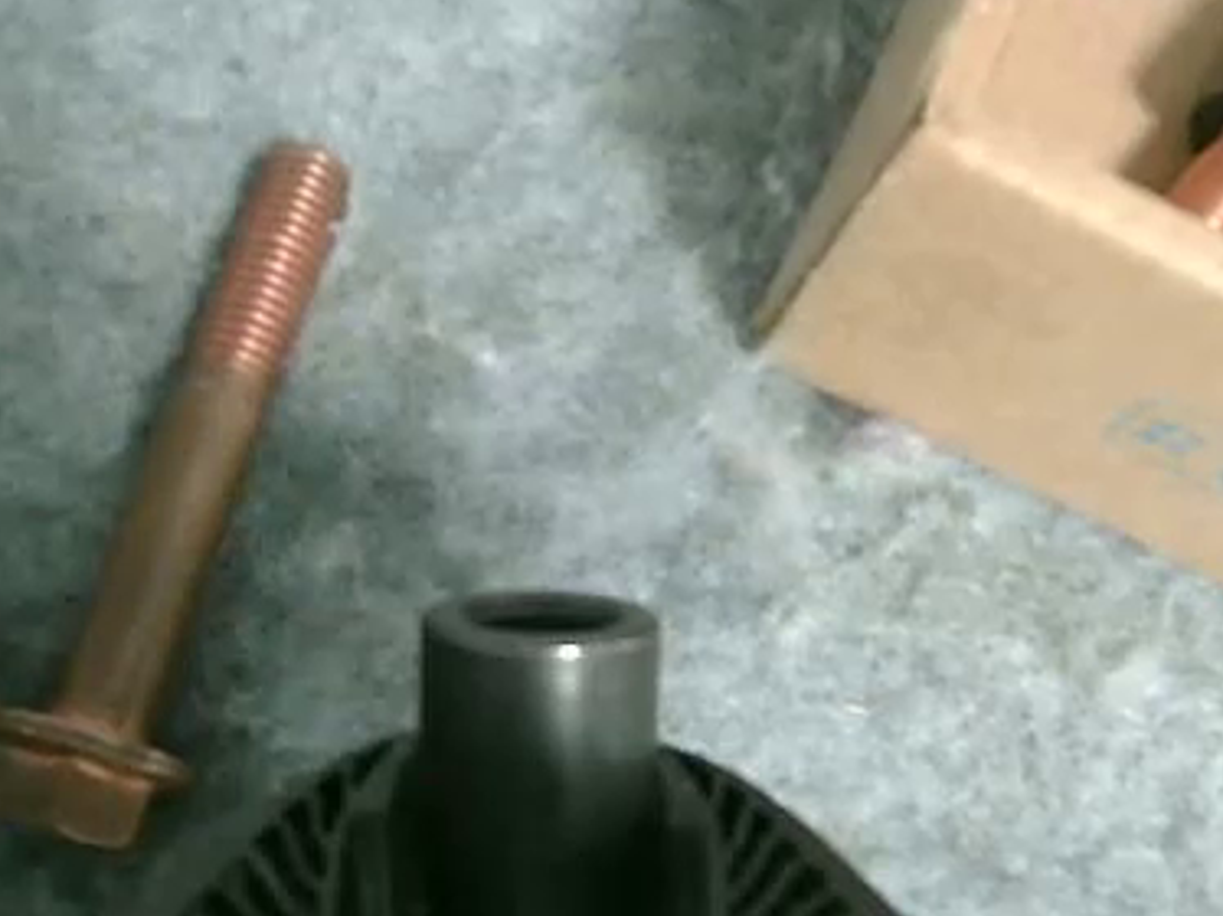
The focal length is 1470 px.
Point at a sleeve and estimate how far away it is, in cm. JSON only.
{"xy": [537, 704], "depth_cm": 10.9}
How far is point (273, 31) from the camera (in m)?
0.162
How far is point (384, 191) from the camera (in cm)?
15.9
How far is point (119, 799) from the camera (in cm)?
13.2
